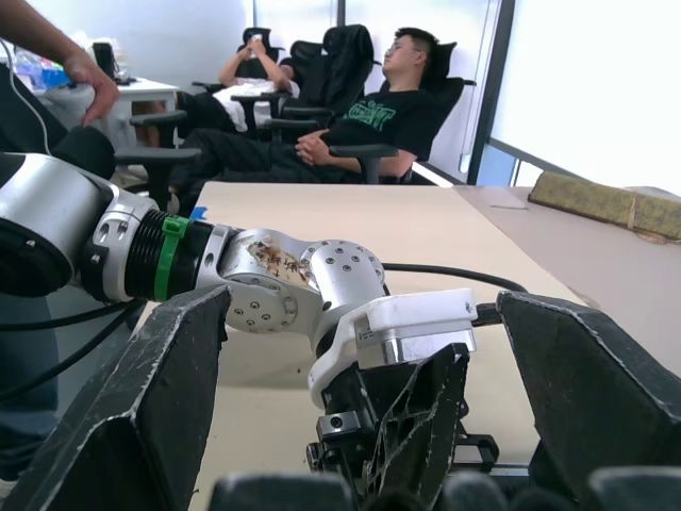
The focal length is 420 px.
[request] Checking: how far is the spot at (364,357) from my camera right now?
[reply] It's roughly 7.1 inches from the lens.
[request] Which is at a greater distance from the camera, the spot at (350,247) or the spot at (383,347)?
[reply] The spot at (350,247) is further.
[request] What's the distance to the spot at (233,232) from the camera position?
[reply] Close to 10.4 inches.
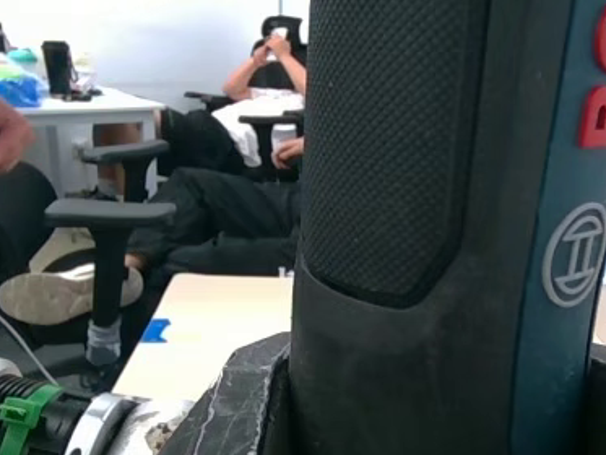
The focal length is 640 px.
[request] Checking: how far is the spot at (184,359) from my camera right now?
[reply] It's roughly 19.0 inches from the lens.
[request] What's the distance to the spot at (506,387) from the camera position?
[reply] Close to 2.5 inches.
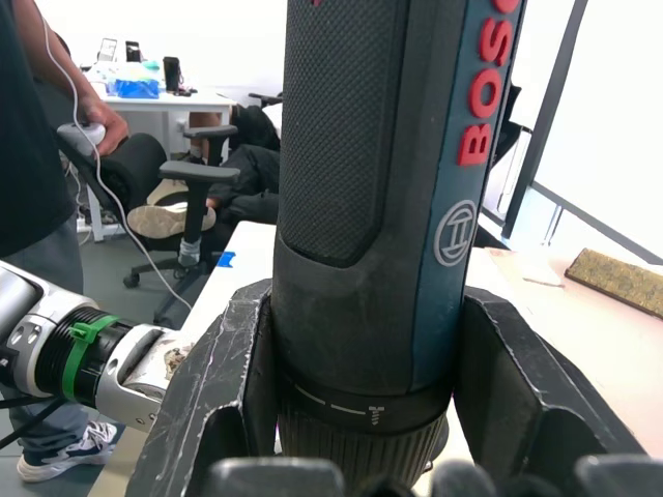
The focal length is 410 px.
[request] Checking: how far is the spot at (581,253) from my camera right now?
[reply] It's roughly 23.3 inches from the lens.
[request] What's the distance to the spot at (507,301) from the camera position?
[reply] Close to 3.0 inches.
